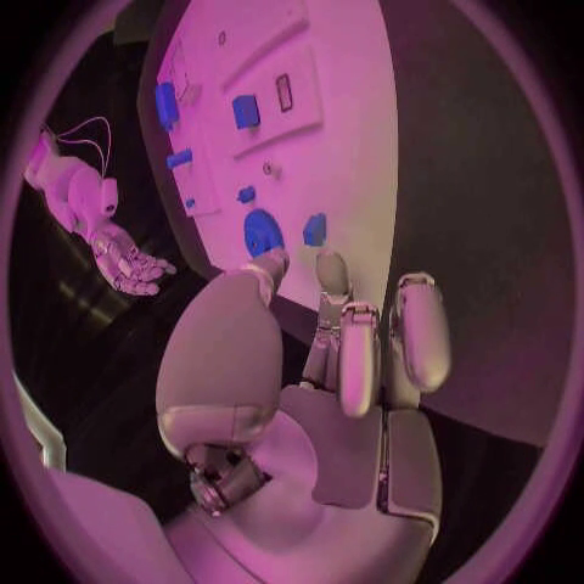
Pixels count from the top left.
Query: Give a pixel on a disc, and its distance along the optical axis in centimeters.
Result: (262, 232), 17.8 cm
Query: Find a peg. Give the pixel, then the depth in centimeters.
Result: (316, 230), 13.0 cm
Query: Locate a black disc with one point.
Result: No black disc in view, so I can't say.
